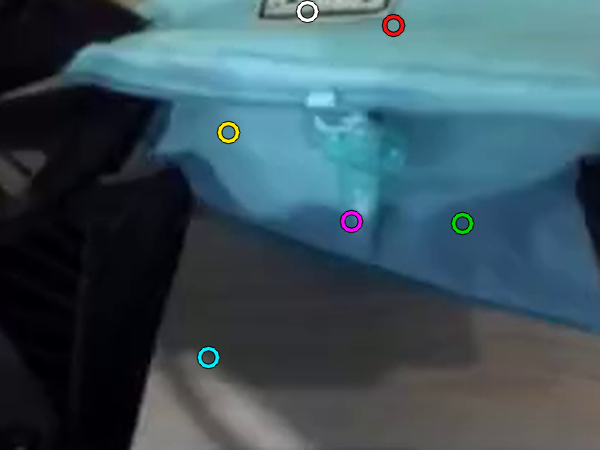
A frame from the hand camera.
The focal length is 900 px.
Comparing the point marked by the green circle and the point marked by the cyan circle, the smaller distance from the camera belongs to the point marked by the green circle.
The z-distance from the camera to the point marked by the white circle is 0.219 m.
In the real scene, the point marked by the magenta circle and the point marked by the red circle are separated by 0.047 m, point to point.
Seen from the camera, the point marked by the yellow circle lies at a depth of 0.215 m.
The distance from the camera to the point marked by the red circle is 0.207 m.
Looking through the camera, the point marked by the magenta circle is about 0.216 m away.
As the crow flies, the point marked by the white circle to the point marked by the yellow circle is 0.036 m.
